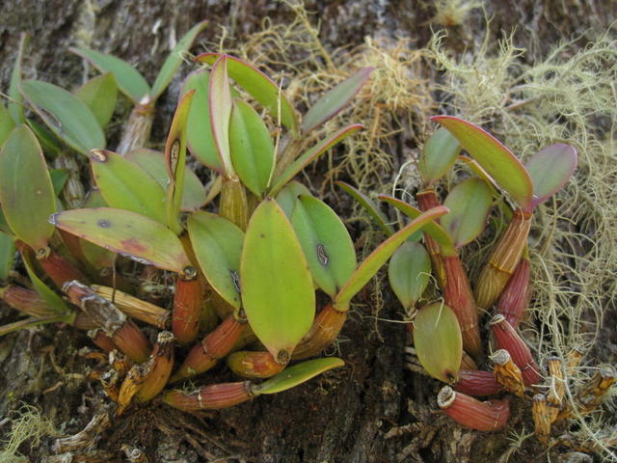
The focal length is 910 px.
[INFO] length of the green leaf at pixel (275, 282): 50 mm
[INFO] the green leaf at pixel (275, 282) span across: 22 mm
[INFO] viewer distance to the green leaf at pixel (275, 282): 283 mm
